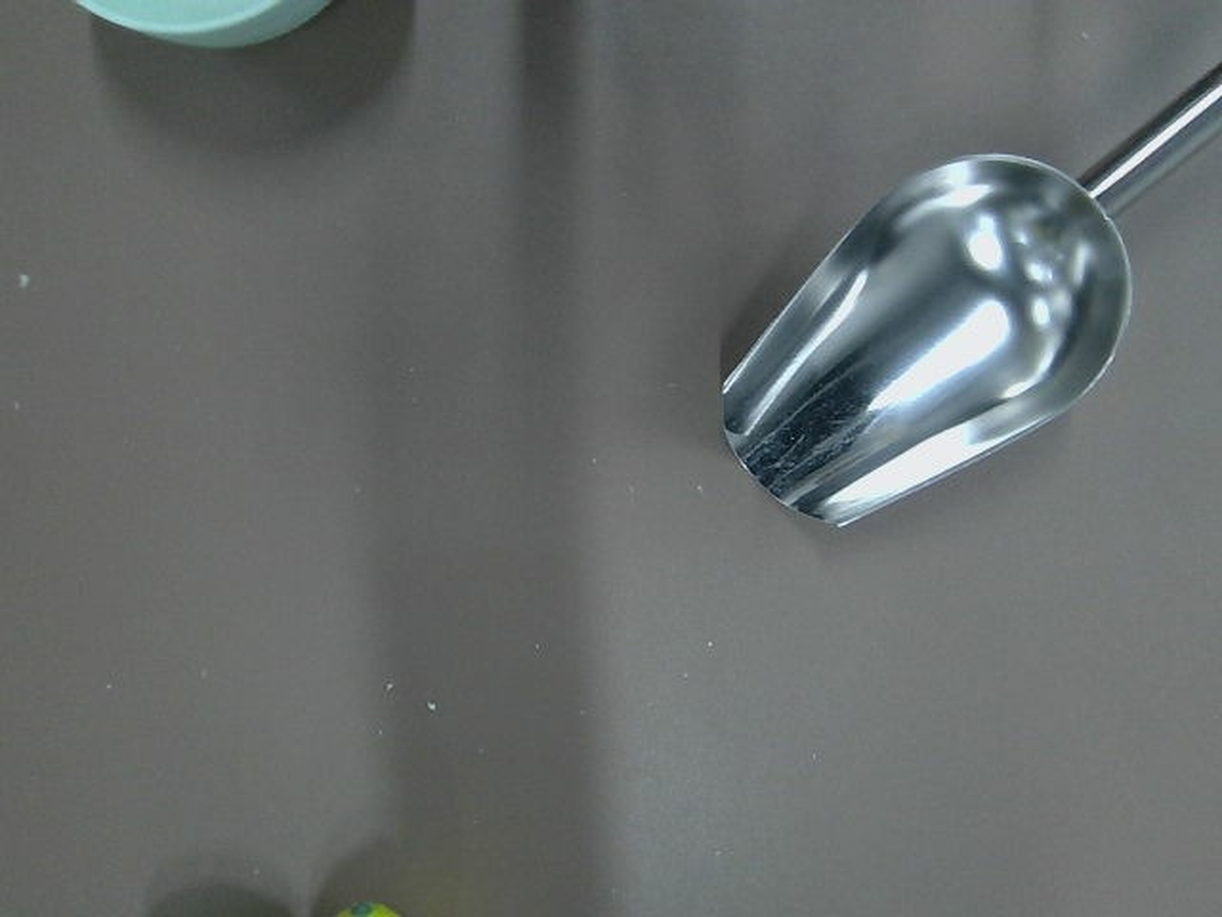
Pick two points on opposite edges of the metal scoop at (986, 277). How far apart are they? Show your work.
Real size ~ 9.7 cm
Edges: (932, 171), (1057, 413)
Apparent size = sqrt((1057 - 932)**2 + (413 - 171)**2) = 272 px
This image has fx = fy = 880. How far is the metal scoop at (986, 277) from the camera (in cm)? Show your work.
Distance = focal length * real size / apparent size = 880 * 9.7 / 272 = 31.4 cm
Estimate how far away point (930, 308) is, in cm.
31.9
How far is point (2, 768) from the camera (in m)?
0.384
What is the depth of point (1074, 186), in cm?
29.4
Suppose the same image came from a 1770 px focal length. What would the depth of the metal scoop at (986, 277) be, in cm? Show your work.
Distance = focal length * real size / apparent size = 1770 * 9.7 / 272 = 63.1 cm
